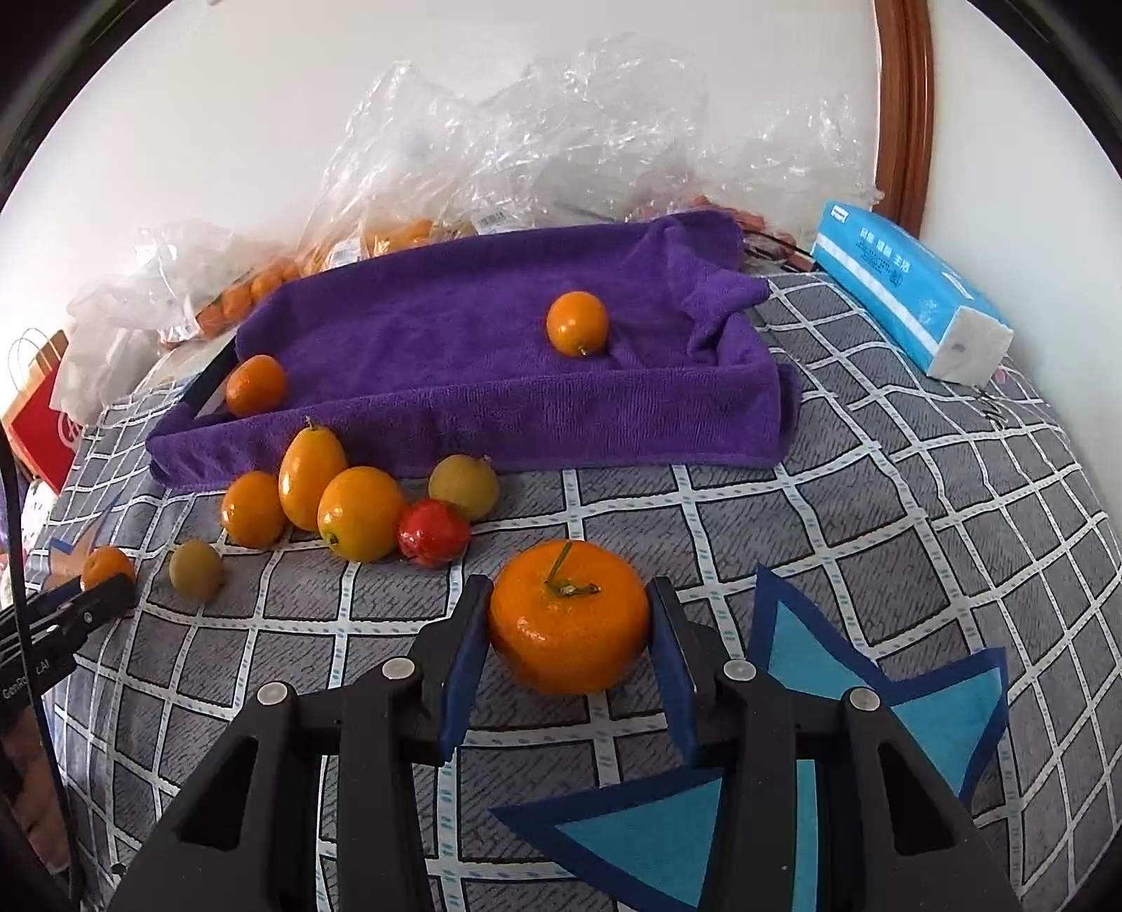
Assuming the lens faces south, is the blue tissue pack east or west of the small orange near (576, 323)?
west
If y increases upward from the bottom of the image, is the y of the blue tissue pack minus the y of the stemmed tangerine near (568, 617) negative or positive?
positive
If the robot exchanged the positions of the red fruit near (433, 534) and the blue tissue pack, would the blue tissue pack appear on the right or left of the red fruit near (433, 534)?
left
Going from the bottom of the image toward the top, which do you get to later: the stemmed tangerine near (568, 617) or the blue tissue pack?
the blue tissue pack
